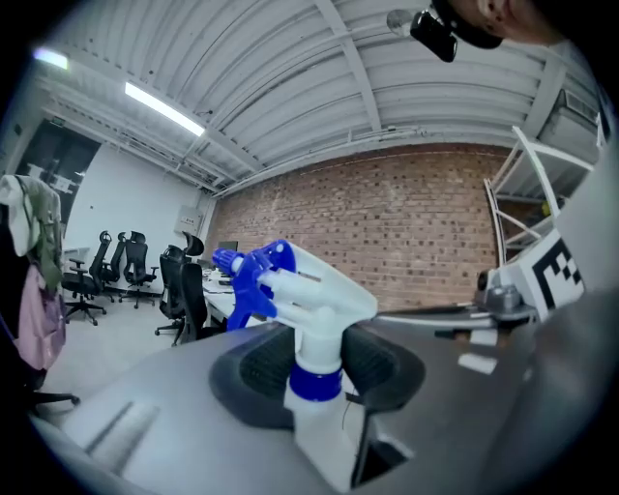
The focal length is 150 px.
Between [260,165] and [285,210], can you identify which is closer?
[285,210]

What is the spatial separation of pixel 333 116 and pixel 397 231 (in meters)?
1.452

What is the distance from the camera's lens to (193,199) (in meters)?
2.413

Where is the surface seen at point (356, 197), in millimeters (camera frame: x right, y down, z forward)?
(429, -477, 1324)

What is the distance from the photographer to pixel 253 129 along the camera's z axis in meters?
1.512

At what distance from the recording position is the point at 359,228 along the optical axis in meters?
1.246

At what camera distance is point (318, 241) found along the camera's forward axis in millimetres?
1403

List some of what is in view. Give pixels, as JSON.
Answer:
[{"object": "bottle", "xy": [302, 301]}]

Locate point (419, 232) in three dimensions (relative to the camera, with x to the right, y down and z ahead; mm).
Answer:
(857, -119, 1008)

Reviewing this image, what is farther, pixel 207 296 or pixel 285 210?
pixel 285 210

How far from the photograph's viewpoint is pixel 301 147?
1.812 meters

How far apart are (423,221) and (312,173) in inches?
51.04

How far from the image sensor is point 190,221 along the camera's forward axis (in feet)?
7.719

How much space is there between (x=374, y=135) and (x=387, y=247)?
48.04 inches

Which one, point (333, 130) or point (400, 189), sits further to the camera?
point (333, 130)

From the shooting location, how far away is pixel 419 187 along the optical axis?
1.068 m

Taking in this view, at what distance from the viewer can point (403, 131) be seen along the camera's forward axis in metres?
1.041

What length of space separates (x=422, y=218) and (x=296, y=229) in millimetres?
1198
